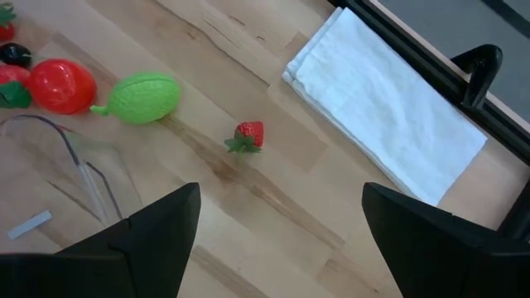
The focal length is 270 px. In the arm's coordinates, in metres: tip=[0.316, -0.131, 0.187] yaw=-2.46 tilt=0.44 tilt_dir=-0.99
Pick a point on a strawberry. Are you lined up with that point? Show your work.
Strawberry: pixel (248, 135)
Going straight down, the gripper lands at: (264, 179)
Error right in the picture ≈ -0.018 m
Error up in the picture ≈ 0.046 m
Picture right, in the arm's axes = (cos(yaw), sin(yaw)) = (cos(-2.46), sin(-2.46)) = (-0.777, -0.630)
Picture up, in the arm's axes = (-sin(yaw), cos(yaw)) = (0.630, -0.777)
Move = error right × picture right + error up × picture up = -0.018 × (-0.777, -0.630) + 0.046 × (0.630, -0.777) = (0.043, -0.024) m
New position = tip + move = (0.316, -0.131) + (0.043, -0.024) = (0.359, -0.155) m
Length of the move = √(0.043² + (-0.024)²) = 0.049 m
Lined up (within 0.02 m)? 0.049 ≥ 0.02, so no
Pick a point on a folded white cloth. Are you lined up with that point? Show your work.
Folded white cloth: pixel (385, 103)
Going straight down, the gripper lands at: (264, 179)
Error right in the picture ≈ 0.142 m
Error up in the picture ≈ 0.089 m
Picture right, in the arm's axes = (cos(yaw), sin(yaw)) = (cos(-2.46), sin(-2.46)) = (-0.777, -0.630)
Picture up, in the arm's axes = (-sin(yaw), cos(yaw)) = (0.630, -0.777)
Move = error right × picture right + error up × picture up = 0.142 × (-0.777, -0.630) + 0.089 × (0.630, -0.777) = (-0.054, -0.159) m
New position = tip + move = (0.316, -0.131) + (-0.054, -0.159) = (0.262, -0.290) m
Length of the move = √((-0.054)² + (-0.159)²) = 0.168 m
Lined up (within 0.02 m)? 0.168 ≥ 0.02, so no
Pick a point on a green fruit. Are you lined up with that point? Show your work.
Green fruit: pixel (144, 98)
Going straight down, the gripper lands at: (264, 179)
Error right in the picture ≈ -0.118 m
Error up in the picture ≈ 0.077 m
Picture right, in the arm's axes = (cos(yaw), sin(yaw)) = (cos(-2.46), sin(-2.46)) = (-0.777, -0.630)
Picture up, in the arm's axes = (-sin(yaw), cos(yaw)) = (0.630, -0.777)
Move = error right × picture right + error up × picture up = -0.118 × (-0.777, -0.630) + 0.077 × (0.630, -0.777) = (0.140, 0.015) m
New position = tip + move = (0.316, -0.131) + (0.140, 0.015) = (0.456, -0.116) m
Length of the move = √(0.140² + 0.015²) = 0.141 m
Lined up (within 0.02 m)? 0.141 ≥ 0.02, so no
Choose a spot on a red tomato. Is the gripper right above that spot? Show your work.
Red tomato: pixel (62, 85)
Going straight down, the gripper lands at: (264, 179)
Error right in the picture ≈ -0.196 m
Error up in the picture ≈ 0.089 m
Picture right, in the arm's axes = (cos(yaw), sin(yaw)) = (cos(-2.46), sin(-2.46)) = (-0.777, -0.630)
Picture up, in the arm's axes = (-sin(yaw), cos(yaw)) = (0.630, -0.777)
Move = error right × picture right + error up × picture up = -0.196 × (-0.777, -0.630) + 0.089 × (0.630, -0.777) = (0.208, 0.054) m
New position = tip + move = (0.316, -0.131) + (0.208, 0.054) = (0.524, -0.077) m
Length of the move = √(0.208² + 0.054²) = 0.215 m
Lined up (within 0.02 m)? 0.215 ≥ 0.02, so no
